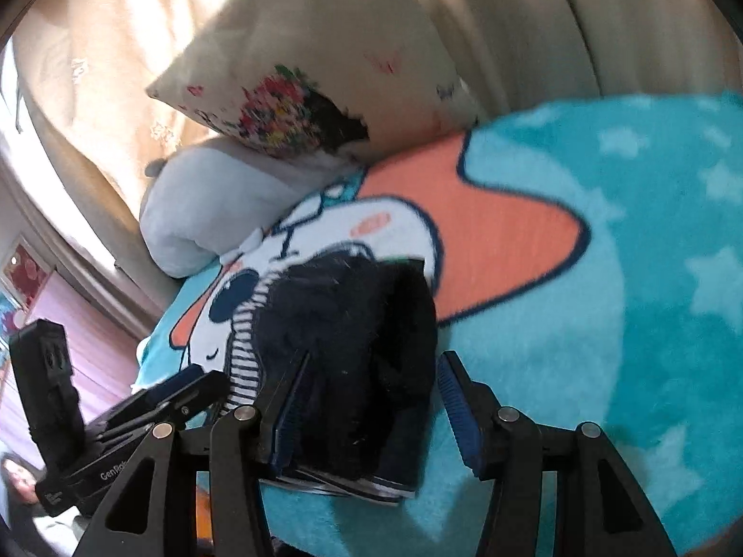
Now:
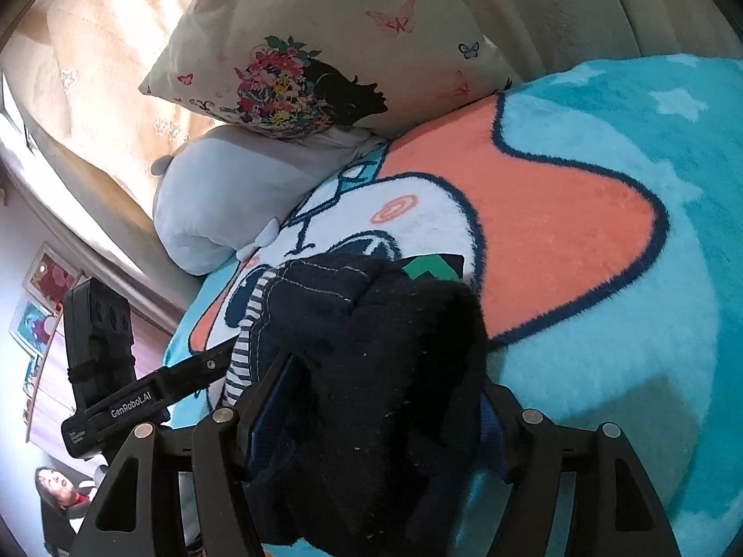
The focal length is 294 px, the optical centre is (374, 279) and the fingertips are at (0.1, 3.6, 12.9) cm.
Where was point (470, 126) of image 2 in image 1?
[439, 157]
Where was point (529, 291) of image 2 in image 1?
[476, 285]
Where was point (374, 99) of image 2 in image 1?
[360, 129]
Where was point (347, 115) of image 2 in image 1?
[333, 140]
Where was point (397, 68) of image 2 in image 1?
[382, 104]
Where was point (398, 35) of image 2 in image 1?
[387, 76]
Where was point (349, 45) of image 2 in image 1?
[344, 81]
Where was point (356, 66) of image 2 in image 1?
[348, 99]
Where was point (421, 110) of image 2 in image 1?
[398, 141]
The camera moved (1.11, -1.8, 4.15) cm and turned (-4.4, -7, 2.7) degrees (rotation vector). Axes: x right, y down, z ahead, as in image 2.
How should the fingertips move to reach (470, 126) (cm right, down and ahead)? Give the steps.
Match in image 1: (439, 157)
Lens distortion: too large to triangulate
Estimated depth ≈ 22.3 cm
Right of the camera ≈ 8.4 cm
Down from the camera ≈ -13.5 cm
Offset = (right, down, depth) − fingertips = (8.4, -13.5, 22.3) − (0.1, 3.6, 12.9) = (8.3, -17.1, 9.4) cm
If I closed now, would that point be between the fingertips? no
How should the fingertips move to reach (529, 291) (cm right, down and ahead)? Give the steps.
Match in image 1: (476, 285)
Lens distortion: large, but it has little effect on this depth
Without the rotation = (476, 285) rotated by (4.4, 7, -2.7) degrees = (518, 256)
Shift in y = 256 − 291 = -35 px
Pixels from centre = 256 − 279 = -23 px
Depth = (focal length × move down − pixels from centre × move ahead) / shift = (294 × (-1.8) − (-23) × 4.15) / (-35) = (-529.2 − (-95.45)) / (-35) = -433.75 / (-35) = 12.4 cm
Right of the camera ≈ 7.3 cm
Down from the camera ≈ 0.5 cm
Offset = (right, down, depth) − fingertips = (7.3, 0.5, 12.4) − (0.1, 3.6, 12.9) = (7.2, -3.1, -0.5) cm
If I closed now, would that point be between the fingertips? no
